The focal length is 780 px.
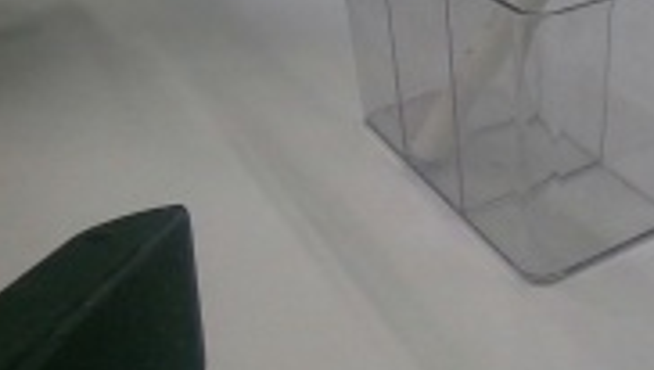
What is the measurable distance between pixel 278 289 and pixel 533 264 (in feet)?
0.255

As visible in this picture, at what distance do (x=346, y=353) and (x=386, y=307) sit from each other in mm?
20

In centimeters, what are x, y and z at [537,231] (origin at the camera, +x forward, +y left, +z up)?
(22.1, -6.1, -1.4)

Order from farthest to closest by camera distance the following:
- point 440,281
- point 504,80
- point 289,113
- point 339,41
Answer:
1. point 339,41
2. point 289,113
3. point 440,281
4. point 504,80

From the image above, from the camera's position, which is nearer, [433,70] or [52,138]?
[433,70]

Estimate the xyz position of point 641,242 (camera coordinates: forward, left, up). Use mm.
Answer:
(238, -101, -18)

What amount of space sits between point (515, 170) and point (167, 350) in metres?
0.144

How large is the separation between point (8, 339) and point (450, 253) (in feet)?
0.619

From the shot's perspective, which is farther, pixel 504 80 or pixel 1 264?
pixel 1 264

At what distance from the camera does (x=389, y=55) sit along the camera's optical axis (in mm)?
266

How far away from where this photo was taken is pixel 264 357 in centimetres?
22.1

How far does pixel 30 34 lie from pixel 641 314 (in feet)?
1.124

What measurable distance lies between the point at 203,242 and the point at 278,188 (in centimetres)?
3.6

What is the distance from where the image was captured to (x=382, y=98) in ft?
0.945

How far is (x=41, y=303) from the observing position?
7.6 centimetres

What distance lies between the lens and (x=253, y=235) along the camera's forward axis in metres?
0.268

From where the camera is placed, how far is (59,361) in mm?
70

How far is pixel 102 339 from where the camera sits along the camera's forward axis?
7.6cm

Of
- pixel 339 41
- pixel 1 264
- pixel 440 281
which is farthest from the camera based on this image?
pixel 339 41

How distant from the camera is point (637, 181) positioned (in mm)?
225

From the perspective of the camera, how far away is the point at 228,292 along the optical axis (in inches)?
9.66

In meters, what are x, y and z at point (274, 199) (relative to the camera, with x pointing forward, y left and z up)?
(0.284, 0.017, -0.005)

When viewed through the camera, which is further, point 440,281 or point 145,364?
point 440,281
